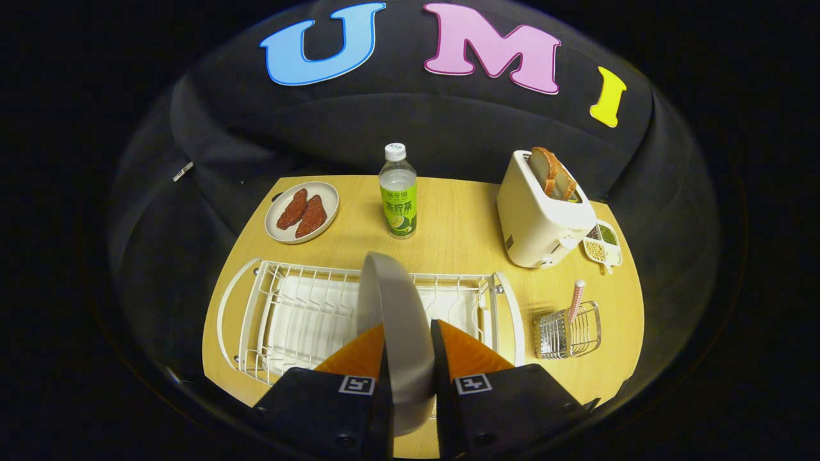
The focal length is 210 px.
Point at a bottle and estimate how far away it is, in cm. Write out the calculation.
Pixel: (398, 192)
Opposite edges: (380, 190), (416, 190)
Span in the image = 416 - 380 = 36 px
Actual span ≈ 5.6 cm
Distance = focal length · actual span / span in the image = 210 · 5.6 / 36 = 32.7 cm
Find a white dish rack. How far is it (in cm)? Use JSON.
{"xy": [301, 314], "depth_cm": 31.7}
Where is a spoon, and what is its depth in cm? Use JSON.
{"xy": [575, 301], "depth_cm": 20.9}
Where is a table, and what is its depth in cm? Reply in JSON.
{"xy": [460, 237], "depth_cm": 43.0}
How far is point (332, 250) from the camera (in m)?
0.410
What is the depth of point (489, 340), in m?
0.285
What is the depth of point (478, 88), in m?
0.352
